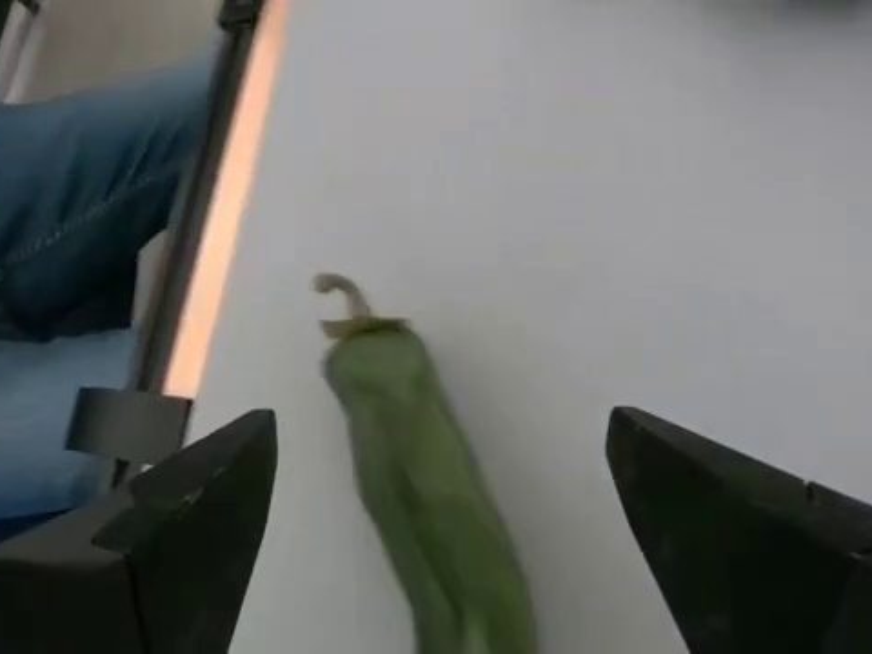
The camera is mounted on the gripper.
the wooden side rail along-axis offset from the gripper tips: 14.2 cm
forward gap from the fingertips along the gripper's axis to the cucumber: 3.4 cm
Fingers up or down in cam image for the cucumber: Down
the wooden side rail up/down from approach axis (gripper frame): 2.1 cm up
